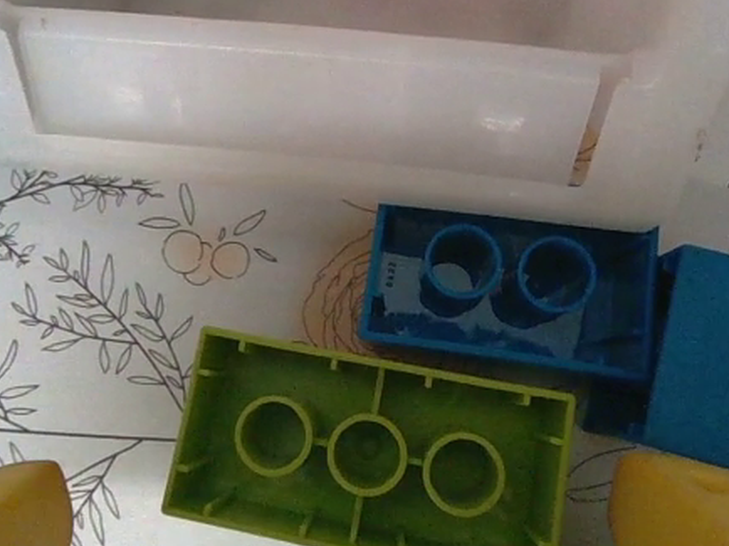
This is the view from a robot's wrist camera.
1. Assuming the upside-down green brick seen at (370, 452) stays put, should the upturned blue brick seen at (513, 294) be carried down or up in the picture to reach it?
down
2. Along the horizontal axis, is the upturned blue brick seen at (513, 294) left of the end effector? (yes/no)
no
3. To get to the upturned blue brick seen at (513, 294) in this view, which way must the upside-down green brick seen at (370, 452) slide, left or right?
right
